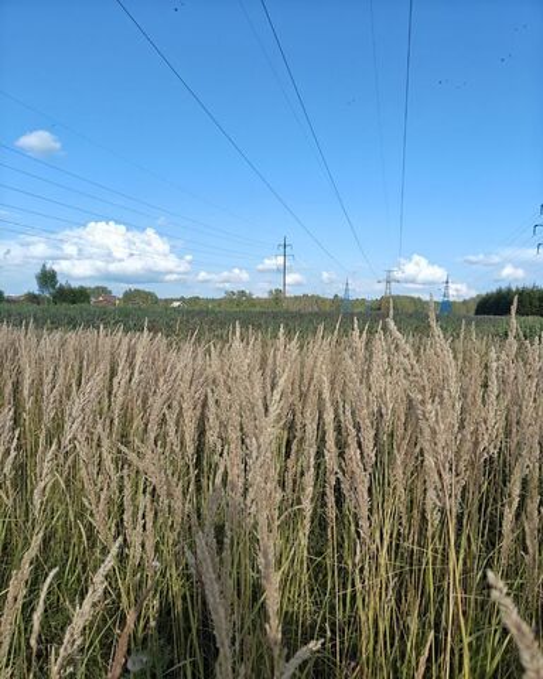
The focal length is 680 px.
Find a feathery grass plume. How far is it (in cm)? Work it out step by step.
Pixel: (40, 614)
Edge pixels: (33, 672), (57, 566)
Size in pixels = sqrt((57 - 33)^2 + (672 - 566)^2) = 109 px
Physical size: about 16.0 cm
Depth = focal length * physical size / size in pixels = 680 * 16.0 / 109 = 99.8 cm
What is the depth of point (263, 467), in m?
1.290
